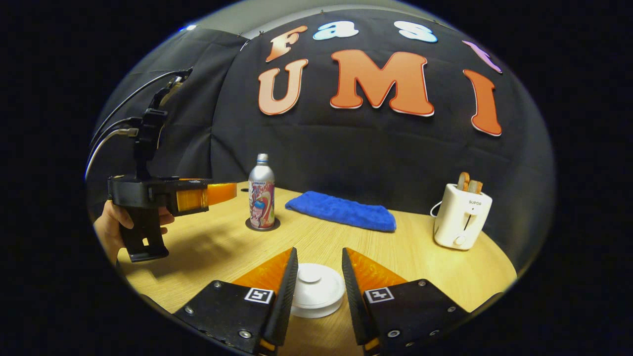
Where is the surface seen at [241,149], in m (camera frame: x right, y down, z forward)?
(-0.422, -0.204, 0.776)

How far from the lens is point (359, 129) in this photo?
49.9cm

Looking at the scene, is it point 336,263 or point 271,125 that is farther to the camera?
point 271,125

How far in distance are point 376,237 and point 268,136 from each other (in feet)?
2.094

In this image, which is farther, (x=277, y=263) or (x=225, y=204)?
(x=225, y=204)

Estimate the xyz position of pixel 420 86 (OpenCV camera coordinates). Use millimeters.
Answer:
(327, -346, 331)

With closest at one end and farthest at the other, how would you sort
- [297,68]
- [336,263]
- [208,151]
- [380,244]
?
[336,263] → [380,244] → [297,68] → [208,151]

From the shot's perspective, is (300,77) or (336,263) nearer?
(336,263)

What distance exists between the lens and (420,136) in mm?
402

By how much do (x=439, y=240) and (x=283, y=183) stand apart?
2.122ft

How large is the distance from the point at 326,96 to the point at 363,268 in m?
0.604

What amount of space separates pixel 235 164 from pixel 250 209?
596 mm

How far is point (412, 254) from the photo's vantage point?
0.269 metres

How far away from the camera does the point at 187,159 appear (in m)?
0.684

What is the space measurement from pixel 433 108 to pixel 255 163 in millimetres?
805

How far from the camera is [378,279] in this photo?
82 mm

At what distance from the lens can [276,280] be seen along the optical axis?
0.085 metres

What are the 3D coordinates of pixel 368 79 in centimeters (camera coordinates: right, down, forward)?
(17.3, -40.3, 41.6)

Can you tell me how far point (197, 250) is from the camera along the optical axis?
0.715 ft

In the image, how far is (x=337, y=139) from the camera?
21.48 inches

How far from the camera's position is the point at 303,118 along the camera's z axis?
0.582 m

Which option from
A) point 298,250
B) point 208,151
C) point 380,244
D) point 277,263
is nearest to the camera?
point 277,263

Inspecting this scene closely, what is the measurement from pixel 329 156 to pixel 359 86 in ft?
1.063
